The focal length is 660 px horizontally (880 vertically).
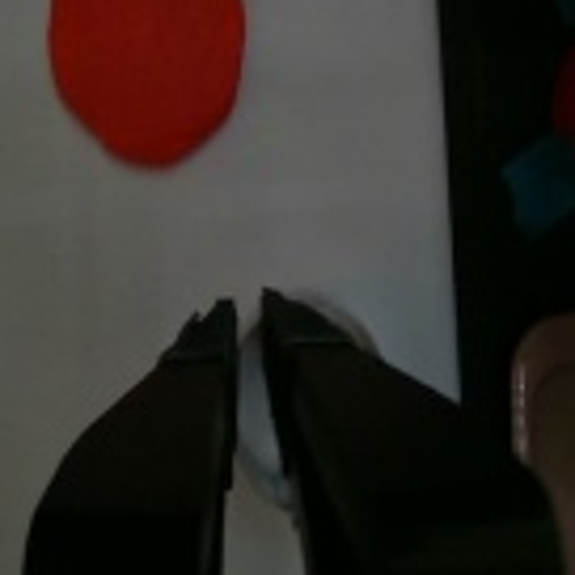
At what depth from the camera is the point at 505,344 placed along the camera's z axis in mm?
261

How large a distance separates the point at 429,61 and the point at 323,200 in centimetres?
5.8

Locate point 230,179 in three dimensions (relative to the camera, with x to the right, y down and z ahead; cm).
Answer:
(-2.2, -3.1, 25.3)

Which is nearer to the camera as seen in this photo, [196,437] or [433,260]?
[196,437]

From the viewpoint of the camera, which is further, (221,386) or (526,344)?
(526,344)

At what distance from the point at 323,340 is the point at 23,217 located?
171mm

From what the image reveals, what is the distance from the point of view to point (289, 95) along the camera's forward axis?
0.839ft

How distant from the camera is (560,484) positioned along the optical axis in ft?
0.856

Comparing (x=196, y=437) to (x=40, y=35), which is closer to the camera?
(x=196, y=437)

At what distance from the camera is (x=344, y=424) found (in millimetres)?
91

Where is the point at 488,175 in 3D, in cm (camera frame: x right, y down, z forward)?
(7.6, -3.2, 26.2)

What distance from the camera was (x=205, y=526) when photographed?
0.073 meters

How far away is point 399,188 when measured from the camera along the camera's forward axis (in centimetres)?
25.9

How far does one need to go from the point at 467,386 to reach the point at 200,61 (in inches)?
5.37

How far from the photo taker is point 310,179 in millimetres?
256

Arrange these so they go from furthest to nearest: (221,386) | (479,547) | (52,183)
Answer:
1. (52,183)
2. (221,386)
3. (479,547)

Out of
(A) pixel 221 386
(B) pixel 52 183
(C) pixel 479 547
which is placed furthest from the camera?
(B) pixel 52 183

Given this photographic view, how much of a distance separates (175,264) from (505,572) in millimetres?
191

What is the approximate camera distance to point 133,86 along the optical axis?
0.246m

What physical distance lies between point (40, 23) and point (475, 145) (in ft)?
0.569

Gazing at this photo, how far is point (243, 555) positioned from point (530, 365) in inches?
4.69

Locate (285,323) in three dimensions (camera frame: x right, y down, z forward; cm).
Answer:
(-0.1, 0.5, 12.5)

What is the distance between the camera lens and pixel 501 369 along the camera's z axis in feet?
0.854
